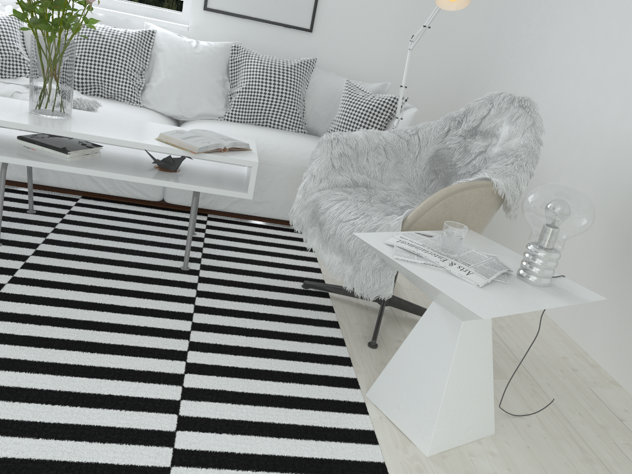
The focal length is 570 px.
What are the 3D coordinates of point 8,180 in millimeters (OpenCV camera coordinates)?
(-1562, -287, 2892)

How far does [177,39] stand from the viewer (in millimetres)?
3368

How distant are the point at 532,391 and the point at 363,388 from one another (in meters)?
0.65

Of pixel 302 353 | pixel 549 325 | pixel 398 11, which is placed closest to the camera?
pixel 302 353

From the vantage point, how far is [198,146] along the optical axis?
7.30 feet

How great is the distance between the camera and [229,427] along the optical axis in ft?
5.08

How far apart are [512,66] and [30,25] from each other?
2.60 m

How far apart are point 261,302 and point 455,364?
3.01ft

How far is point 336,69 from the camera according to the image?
3.93 m

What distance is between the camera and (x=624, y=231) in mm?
2317

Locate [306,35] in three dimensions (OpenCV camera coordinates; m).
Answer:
(-0.06, -1.35, 3.83)

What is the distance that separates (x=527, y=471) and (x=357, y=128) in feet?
6.78

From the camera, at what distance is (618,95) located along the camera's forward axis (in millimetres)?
2462

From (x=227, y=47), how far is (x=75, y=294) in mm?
1972

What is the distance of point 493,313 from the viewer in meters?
1.32

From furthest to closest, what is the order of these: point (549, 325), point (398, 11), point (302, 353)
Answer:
point (398, 11)
point (549, 325)
point (302, 353)

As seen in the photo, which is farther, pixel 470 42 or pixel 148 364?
pixel 470 42

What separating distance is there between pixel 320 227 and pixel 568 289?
0.94 meters

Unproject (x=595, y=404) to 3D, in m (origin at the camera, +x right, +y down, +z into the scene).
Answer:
(1.00, 0.60, 2.04)

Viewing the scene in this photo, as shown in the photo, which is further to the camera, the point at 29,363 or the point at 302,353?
the point at 302,353

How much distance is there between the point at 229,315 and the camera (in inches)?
83.7

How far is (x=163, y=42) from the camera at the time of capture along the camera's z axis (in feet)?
11.0

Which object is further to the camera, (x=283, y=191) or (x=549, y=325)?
(x=283, y=191)
